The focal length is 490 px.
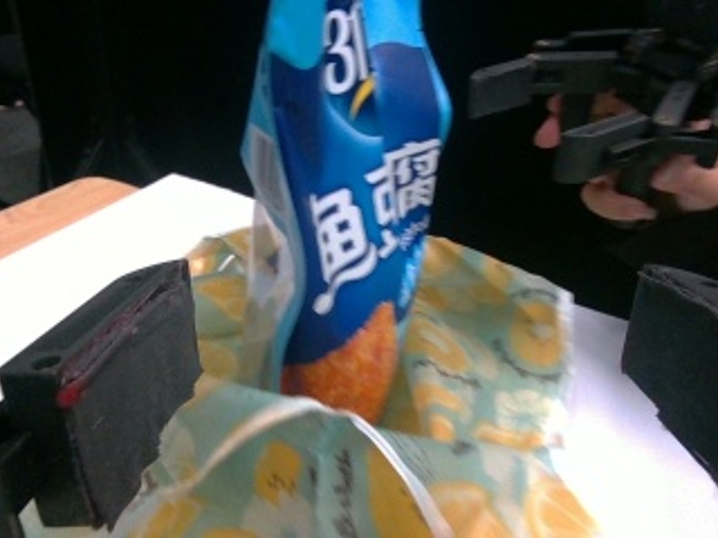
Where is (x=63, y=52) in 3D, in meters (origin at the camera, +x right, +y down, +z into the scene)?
(-0.702, -0.516, 1.152)

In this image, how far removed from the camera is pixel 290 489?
14.5 cm

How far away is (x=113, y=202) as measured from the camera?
47.4 centimetres

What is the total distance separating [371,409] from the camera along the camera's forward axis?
217mm

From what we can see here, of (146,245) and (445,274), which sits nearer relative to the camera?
(445,274)

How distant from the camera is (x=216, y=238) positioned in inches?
12.31

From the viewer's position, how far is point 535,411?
269mm

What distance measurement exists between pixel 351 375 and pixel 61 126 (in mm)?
1345

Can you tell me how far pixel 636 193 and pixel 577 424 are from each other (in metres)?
0.15

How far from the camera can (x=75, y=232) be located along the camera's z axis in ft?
1.28

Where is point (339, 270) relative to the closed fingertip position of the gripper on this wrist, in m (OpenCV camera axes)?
(-0.019, -0.006, 0.066)

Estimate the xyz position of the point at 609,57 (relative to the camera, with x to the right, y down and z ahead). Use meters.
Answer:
(0.138, -0.117, 0.265)

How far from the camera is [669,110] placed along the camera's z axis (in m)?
0.23

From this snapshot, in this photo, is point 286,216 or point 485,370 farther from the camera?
point 485,370

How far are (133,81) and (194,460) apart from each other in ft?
4.47

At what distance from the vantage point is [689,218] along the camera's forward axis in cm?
29.1

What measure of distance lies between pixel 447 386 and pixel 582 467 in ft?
0.38

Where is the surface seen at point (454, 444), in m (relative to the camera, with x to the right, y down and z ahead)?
(0.031, 0.057, 0.157)

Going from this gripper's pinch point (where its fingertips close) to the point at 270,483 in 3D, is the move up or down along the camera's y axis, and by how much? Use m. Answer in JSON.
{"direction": "down", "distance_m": 0.060}

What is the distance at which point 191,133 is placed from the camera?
1.34 meters

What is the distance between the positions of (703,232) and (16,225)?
52.1 cm

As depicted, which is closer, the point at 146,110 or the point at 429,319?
the point at 429,319

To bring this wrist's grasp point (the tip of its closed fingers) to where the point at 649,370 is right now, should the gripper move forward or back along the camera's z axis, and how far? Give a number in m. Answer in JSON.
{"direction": "back", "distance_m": 0.027}

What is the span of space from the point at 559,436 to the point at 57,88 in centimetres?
136.3

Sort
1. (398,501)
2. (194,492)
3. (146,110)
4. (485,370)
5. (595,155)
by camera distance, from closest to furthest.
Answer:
1. (398,501)
2. (194,492)
3. (595,155)
4. (485,370)
5. (146,110)

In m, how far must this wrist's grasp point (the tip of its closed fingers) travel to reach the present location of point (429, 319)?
0.20

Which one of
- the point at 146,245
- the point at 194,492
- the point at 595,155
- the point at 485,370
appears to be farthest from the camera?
the point at 146,245
